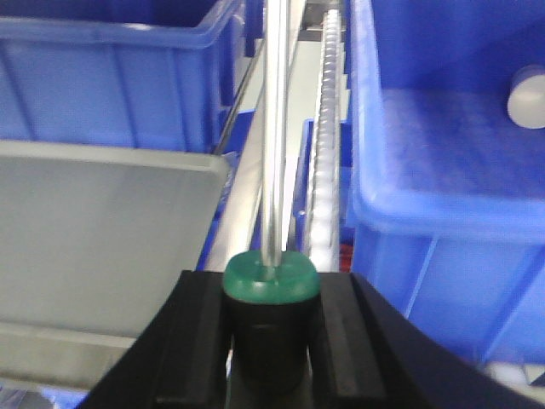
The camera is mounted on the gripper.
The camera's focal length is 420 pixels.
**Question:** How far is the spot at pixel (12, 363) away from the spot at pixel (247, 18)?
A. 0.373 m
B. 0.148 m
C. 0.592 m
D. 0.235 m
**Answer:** C. 0.592 m

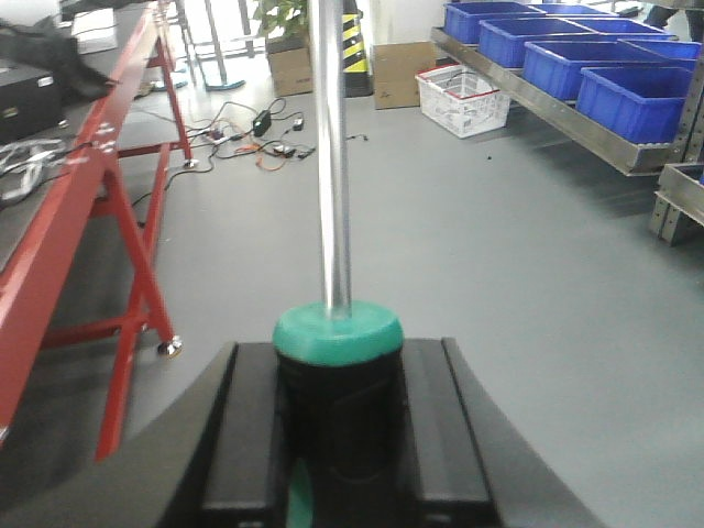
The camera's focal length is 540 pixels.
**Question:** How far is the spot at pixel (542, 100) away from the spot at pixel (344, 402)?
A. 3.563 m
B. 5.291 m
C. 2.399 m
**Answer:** C. 2.399 m

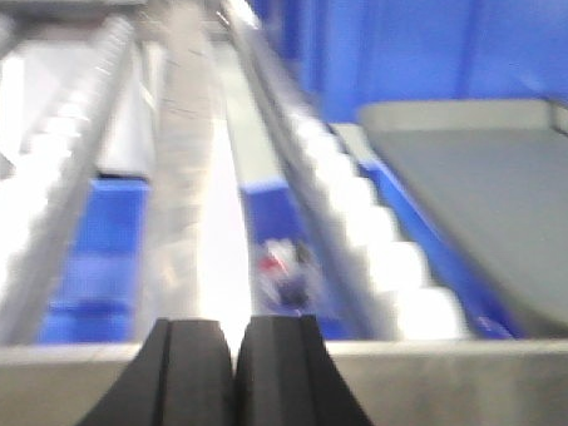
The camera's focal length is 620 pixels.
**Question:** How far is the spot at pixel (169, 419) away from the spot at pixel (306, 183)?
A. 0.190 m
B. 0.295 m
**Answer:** B. 0.295 m

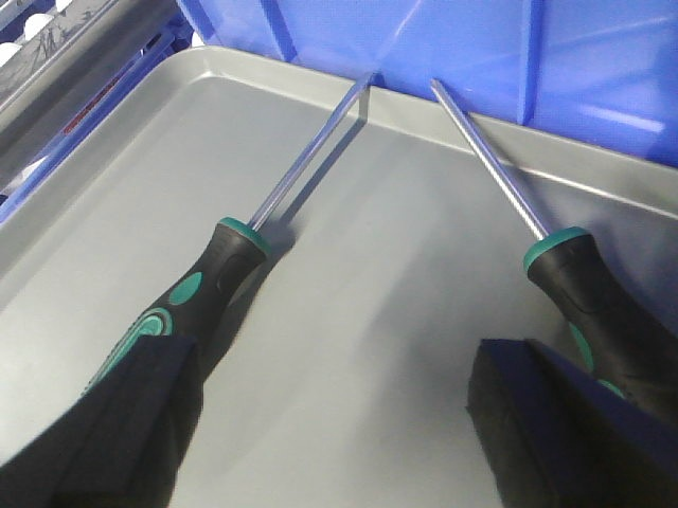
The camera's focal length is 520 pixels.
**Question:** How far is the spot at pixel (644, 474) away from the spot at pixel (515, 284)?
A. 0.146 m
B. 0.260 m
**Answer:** A. 0.146 m

